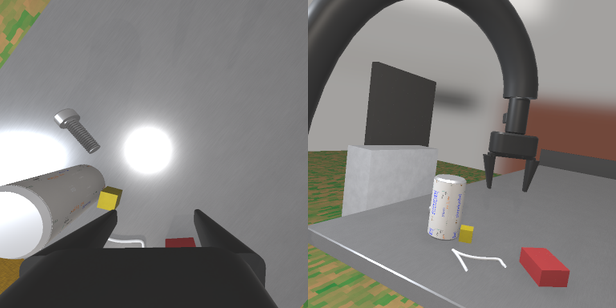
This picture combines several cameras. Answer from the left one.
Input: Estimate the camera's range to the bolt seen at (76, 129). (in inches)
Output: Its depth is about 9.0 in.
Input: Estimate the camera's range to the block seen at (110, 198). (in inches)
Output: Its depth is about 9.1 in.
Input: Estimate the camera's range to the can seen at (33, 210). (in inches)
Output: Its depth is about 5.4 in.
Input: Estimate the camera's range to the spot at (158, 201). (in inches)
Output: Its depth is about 9.9 in.
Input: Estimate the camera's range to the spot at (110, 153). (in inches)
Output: Its depth is about 10.0 in.
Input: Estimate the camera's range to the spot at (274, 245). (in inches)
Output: Its depth is about 9.5 in.
